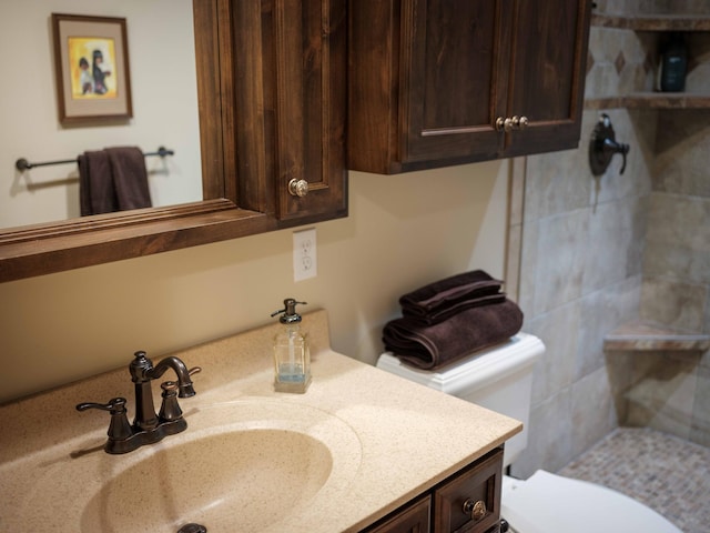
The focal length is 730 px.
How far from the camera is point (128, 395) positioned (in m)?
1.46

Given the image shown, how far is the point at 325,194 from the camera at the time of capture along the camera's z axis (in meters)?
1.53

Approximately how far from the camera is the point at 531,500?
1985 millimetres

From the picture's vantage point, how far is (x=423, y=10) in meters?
1.46

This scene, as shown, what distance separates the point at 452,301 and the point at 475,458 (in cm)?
58

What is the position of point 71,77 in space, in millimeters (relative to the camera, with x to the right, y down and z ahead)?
(-475, -317, 1230)

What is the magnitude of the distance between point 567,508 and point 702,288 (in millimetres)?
1308

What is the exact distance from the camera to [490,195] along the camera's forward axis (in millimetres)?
2178

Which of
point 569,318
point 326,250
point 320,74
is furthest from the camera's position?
point 569,318

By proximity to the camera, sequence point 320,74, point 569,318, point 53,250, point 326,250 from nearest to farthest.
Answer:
point 53,250 → point 320,74 → point 326,250 → point 569,318

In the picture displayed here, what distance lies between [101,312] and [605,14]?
1.94 metres

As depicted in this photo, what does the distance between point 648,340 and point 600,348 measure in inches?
7.2

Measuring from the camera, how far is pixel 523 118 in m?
1.72

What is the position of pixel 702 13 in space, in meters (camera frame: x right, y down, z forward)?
(1.26, -0.92, 2.67)

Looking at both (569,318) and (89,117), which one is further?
(569,318)

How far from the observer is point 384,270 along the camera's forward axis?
6.27 ft

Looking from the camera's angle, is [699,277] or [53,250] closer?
[53,250]

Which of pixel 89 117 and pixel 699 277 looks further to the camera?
pixel 699 277

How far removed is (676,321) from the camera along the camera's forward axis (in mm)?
2947

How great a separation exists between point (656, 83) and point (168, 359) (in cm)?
227

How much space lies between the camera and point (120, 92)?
4.23ft

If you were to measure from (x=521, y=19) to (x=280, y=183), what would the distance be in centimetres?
71

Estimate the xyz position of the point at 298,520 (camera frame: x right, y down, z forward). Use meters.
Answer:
(-0.09, 0.39, 1.13)
